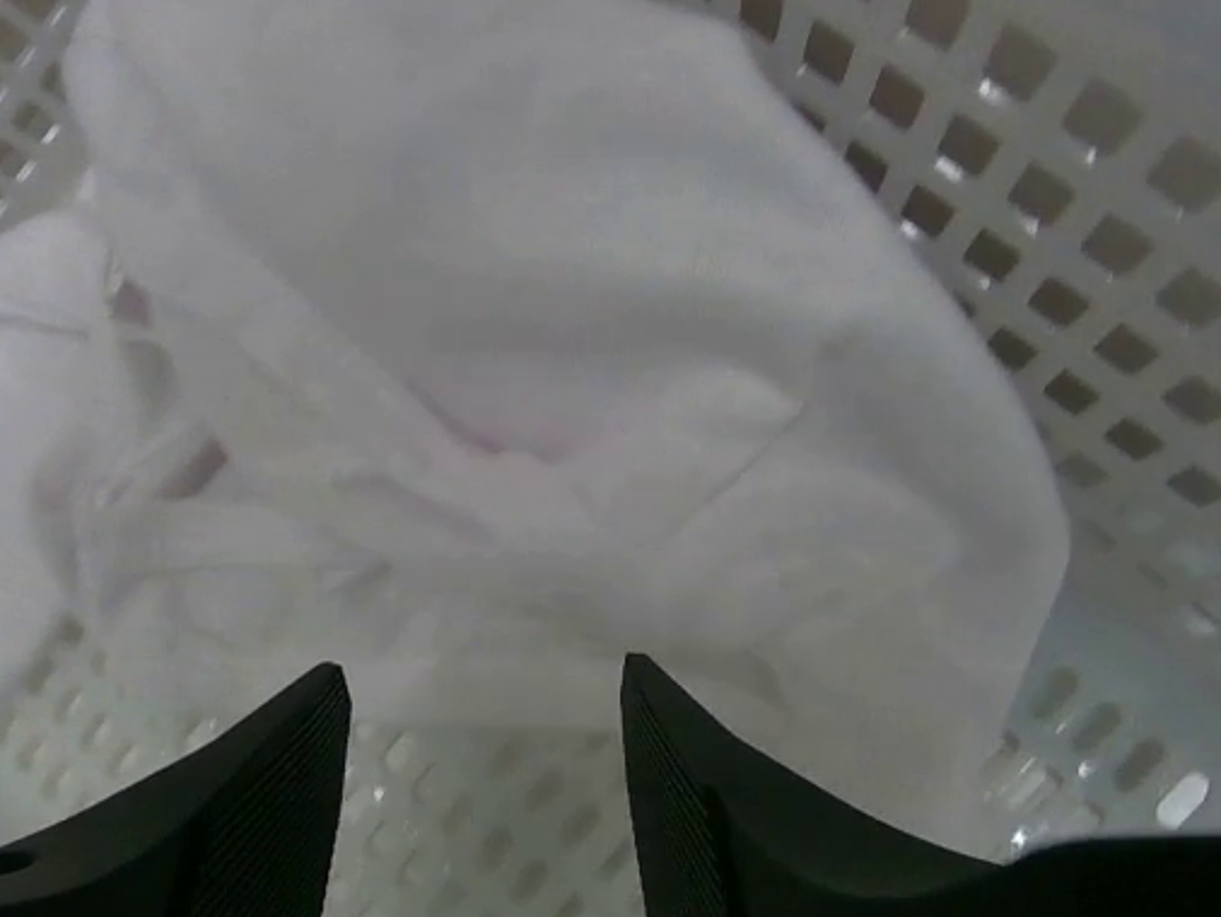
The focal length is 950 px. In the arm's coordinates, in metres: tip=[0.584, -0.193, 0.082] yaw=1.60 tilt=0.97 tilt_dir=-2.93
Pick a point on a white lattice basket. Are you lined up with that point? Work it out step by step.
White lattice basket: pixel (1161, 213)
Going straight down, the gripper lands at: (550, 669)
Gap right in the picture ≈ 0.087 m
Gap up in the picture ≈ 0.050 m
Picture right, in the arm's axes = (cos(yaw), sin(yaw)) = (cos(1.60), sin(1.60)) = (-0.029, 1.000)
Picture up, in the arm's axes = (-sin(yaw), cos(yaw)) = (-1.000, -0.029)
Move = gap right × picture right + gap up × picture up = 0.087 × (-0.029, 1.000) + 0.050 × (-1.000, -0.029) = (-0.053, 0.086) m
New position = tip + move = (0.584, -0.193) + (-0.053, 0.086) = (0.531, -0.107) m
Distance to move = √((-0.053)² + 0.086²) = 0.101 m
Lined up (within 0.02 m)? 0.101 ≥ 0.02, so no
